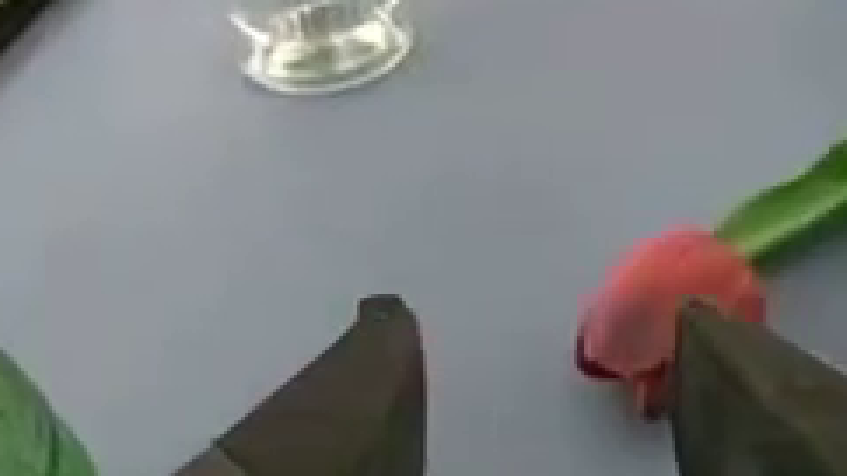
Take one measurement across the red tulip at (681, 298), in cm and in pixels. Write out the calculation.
Actual size ~ 4.3 cm
Edge pixels: (600, 377), (734, 248)
Apparent size = sqrt((734 - 600)**2 + (377 - 248)**2) = 186 px
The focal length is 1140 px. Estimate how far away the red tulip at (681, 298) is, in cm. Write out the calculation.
Depth = focal length * actual size / apparent size = 1140 * 4.3 / 186 = 26.4 cm
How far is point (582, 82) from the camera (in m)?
0.381
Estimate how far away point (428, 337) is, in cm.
29.8
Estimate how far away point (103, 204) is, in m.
0.365
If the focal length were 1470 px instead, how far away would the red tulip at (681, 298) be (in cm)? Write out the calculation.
Depth = focal length * actual size / apparent size = 1470 * 4.3 / 186 = 34.0 cm
